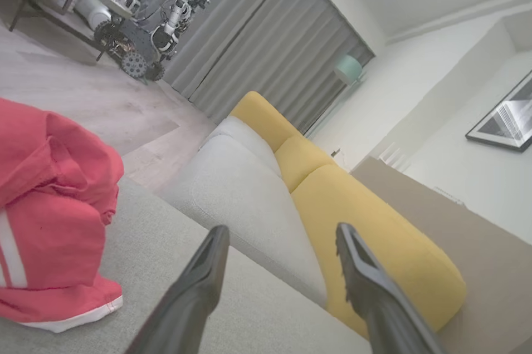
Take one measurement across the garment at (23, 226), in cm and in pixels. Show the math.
True span ≈ 16.8 cm
Edges: (23, 104), (23, 323)
Apparent span = 323 - 104 = 219 px
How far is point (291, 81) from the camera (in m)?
3.530
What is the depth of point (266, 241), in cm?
77.8
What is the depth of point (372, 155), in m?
2.049
